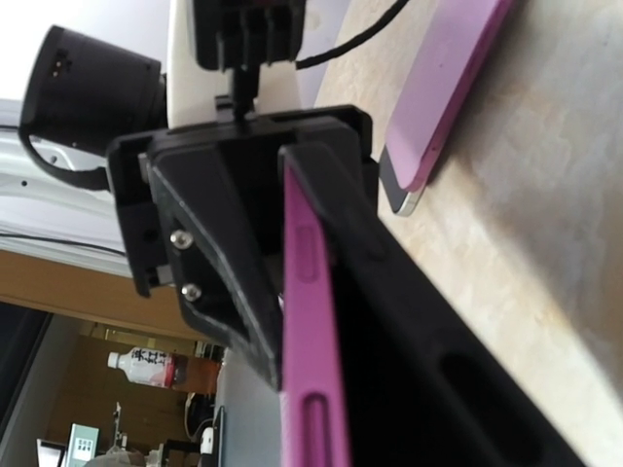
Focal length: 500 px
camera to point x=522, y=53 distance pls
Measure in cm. 21.3 cm
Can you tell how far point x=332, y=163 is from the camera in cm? 11.7 cm
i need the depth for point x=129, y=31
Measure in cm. 61.8 cm
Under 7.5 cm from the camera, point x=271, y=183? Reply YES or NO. NO
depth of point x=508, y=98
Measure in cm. 21.8 cm
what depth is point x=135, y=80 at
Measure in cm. 21.9 cm
